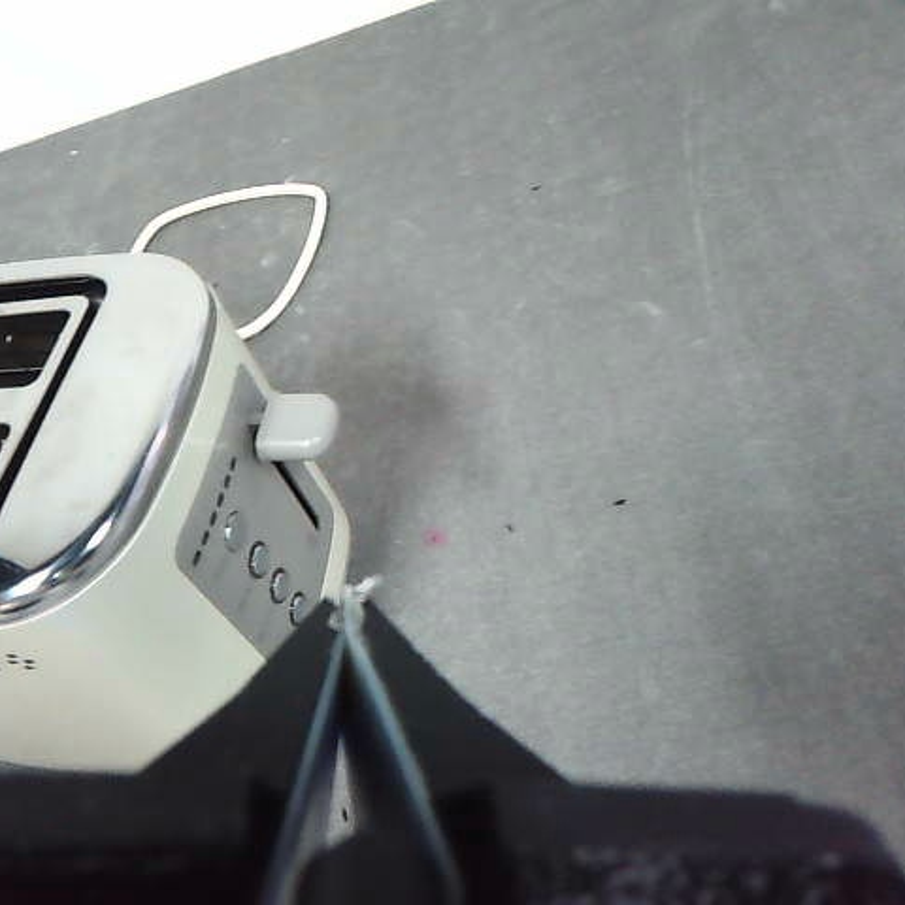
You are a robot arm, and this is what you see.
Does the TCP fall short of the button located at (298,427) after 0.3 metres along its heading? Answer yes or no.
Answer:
no
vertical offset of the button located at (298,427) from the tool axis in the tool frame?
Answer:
Move the gripper 0.032 metres down.
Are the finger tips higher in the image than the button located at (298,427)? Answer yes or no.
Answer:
No.
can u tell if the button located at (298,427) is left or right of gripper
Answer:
Left, as far as I can tell.
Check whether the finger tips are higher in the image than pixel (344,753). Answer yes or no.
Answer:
Yes.
